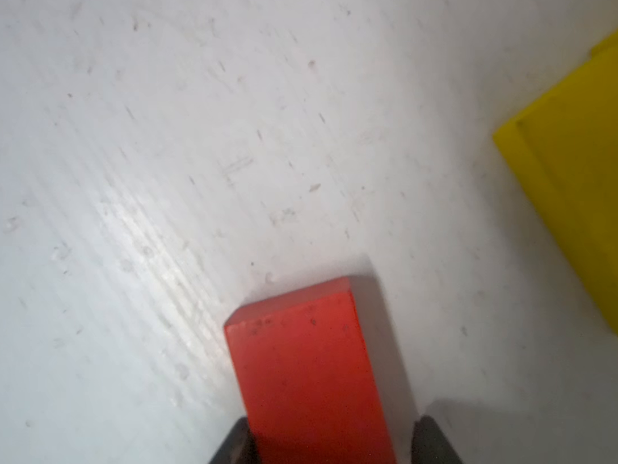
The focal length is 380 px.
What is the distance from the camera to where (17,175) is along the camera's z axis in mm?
96

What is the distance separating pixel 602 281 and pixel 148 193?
0.358ft

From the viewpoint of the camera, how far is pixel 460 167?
93 millimetres

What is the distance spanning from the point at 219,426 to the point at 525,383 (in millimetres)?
79

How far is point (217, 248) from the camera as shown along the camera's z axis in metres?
0.10

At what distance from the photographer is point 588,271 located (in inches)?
3.42

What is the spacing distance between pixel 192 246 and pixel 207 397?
0.118 feet

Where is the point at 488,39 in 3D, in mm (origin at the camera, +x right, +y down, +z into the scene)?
(45, -44, 90)

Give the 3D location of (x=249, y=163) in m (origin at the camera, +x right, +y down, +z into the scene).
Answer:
(-0.014, -0.016, 0.095)

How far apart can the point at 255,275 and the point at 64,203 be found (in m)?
0.05

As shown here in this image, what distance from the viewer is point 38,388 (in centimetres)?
10.0

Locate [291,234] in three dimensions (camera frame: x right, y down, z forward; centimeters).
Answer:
(-0.4, 0.1, 9.6)

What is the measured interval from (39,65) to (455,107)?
3.96 inches

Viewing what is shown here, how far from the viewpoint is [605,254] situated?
7.9 cm

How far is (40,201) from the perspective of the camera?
3.80 inches

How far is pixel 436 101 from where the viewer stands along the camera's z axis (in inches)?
3.62

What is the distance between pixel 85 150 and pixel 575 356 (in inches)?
5.20

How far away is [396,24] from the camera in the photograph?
0.09m
